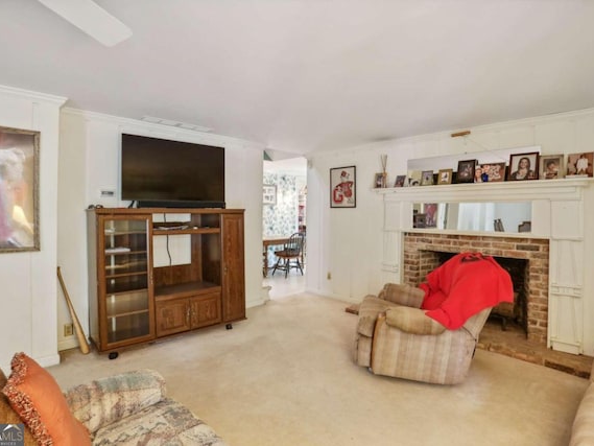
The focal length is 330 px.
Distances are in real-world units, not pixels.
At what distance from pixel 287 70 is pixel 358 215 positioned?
2.91 meters

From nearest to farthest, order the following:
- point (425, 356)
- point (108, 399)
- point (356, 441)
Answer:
point (108, 399)
point (356, 441)
point (425, 356)

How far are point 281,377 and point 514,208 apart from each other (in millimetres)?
2914

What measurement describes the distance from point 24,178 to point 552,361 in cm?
485

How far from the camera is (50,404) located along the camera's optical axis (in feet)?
3.53

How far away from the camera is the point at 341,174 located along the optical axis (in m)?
5.03

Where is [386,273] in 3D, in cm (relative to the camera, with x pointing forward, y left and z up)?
(448, -123, -69)

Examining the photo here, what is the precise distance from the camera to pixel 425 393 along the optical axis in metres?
2.49

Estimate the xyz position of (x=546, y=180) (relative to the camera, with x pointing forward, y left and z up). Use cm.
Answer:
(322, -243, 42)

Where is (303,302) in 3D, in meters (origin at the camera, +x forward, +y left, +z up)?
(4.95, -0.09, -1.21)

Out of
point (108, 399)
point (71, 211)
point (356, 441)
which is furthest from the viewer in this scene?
point (71, 211)

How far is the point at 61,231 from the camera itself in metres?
3.16

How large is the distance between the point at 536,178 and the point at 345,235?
2.46 m

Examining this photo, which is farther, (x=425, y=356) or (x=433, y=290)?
(x=433, y=290)

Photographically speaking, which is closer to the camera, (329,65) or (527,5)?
(527,5)

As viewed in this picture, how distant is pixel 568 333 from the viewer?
3.18 m

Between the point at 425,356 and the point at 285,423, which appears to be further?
the point at 425,356

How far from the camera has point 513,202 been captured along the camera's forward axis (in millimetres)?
3468

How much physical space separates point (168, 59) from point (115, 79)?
637 mm

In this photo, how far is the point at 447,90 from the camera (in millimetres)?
2630

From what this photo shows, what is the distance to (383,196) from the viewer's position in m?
4.52

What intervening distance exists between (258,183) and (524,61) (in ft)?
11.0

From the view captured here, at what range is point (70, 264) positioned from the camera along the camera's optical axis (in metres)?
3.22
